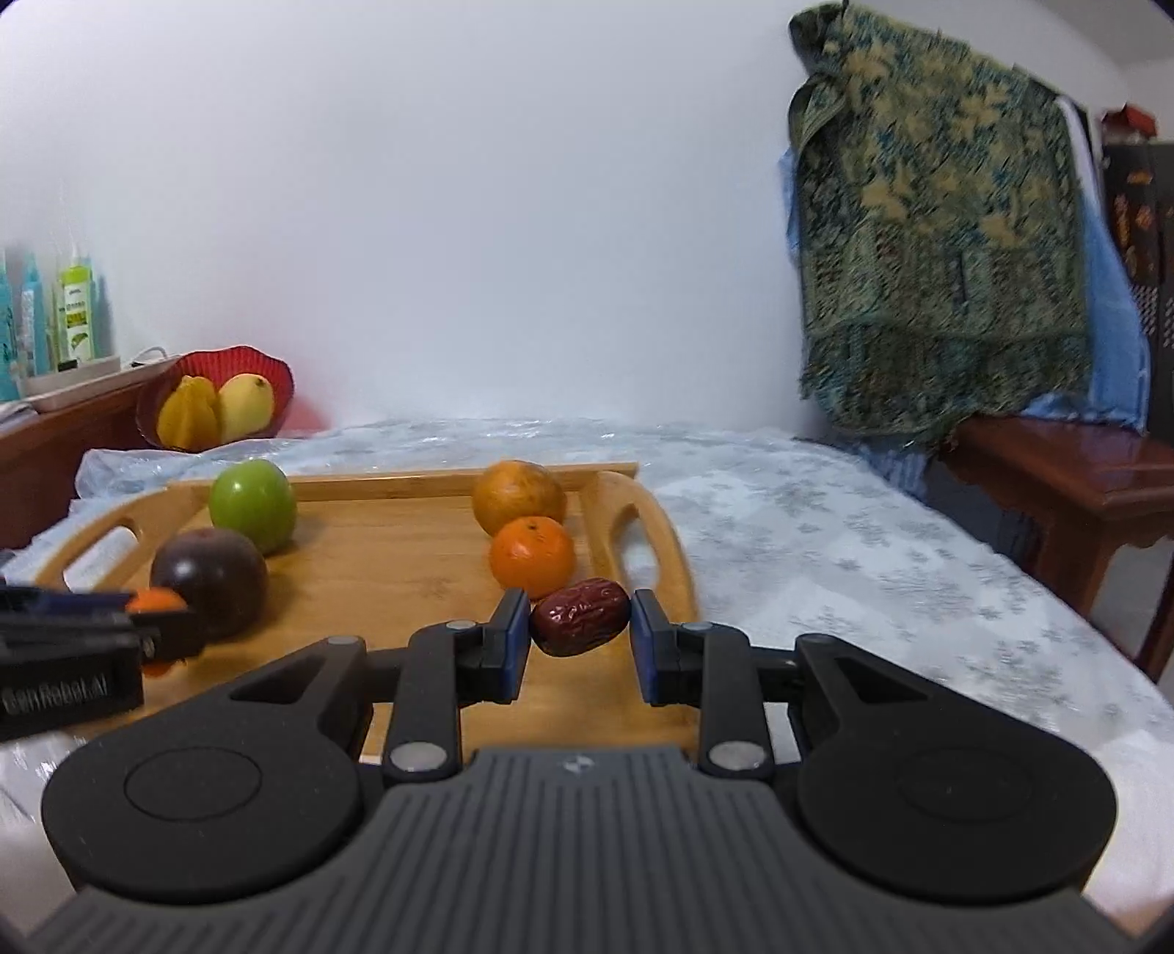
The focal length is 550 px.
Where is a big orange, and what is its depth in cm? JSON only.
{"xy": [532, 551], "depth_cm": 25.5}
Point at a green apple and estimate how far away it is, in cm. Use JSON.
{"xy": [254, 501], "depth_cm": 28.1}
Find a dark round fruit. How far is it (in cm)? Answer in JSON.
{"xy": [213, 568], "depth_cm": 20.9}
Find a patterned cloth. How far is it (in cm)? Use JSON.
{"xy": [943, 279], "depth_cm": 61.2}
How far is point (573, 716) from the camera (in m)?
0.191
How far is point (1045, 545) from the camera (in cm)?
42.9
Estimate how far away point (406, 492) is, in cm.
37.8
